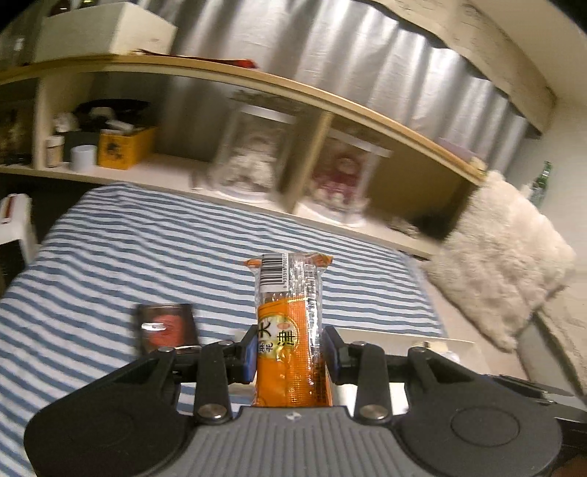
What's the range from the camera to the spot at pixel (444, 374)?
8 cm
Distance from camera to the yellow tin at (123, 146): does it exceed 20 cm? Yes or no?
yes
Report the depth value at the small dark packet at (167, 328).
29 cm
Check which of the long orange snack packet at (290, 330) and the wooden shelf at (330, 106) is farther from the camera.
the wooden shelf
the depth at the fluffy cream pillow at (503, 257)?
52 cm
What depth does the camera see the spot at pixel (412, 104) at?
74 cm
